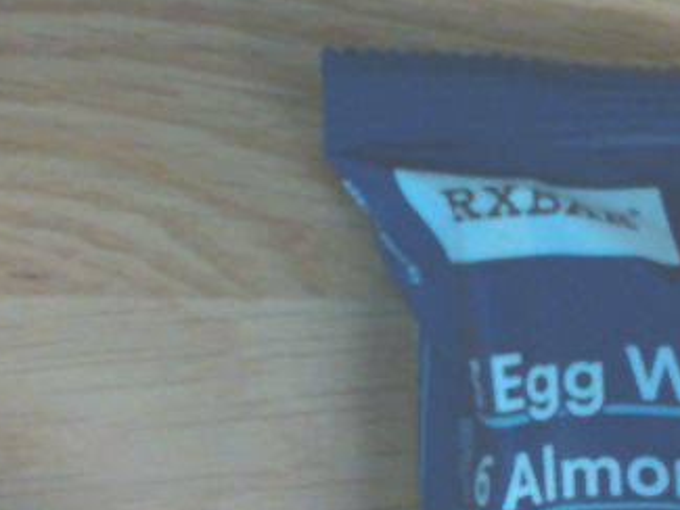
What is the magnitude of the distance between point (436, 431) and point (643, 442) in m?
0.027

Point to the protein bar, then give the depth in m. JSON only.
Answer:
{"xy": [597, 483], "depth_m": 0.140}

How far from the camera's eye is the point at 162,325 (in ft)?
0.517

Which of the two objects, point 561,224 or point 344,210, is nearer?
point 561,224

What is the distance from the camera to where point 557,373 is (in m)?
0.139

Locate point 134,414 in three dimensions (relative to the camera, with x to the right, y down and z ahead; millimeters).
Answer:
(-25, 20, 157)

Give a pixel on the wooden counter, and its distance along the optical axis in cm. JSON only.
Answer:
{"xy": [11, 314], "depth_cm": 15.6}

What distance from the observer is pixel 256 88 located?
15.9 cm

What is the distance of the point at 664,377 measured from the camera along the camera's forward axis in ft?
0.449

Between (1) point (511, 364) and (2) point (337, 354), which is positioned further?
(2) point (337, 354)

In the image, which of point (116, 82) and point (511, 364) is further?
point (116, 82)

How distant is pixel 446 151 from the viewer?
14.3 cm

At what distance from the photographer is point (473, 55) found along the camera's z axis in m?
0.149

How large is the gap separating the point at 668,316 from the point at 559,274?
0.013 meters

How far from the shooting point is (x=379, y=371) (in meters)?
0.160

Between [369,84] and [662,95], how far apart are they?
0.113 feet

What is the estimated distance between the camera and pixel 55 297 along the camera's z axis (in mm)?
156

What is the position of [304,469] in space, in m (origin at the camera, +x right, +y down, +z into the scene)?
(-0.004, 0.027, 0.158)

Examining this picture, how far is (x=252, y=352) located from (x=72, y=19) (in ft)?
0.152
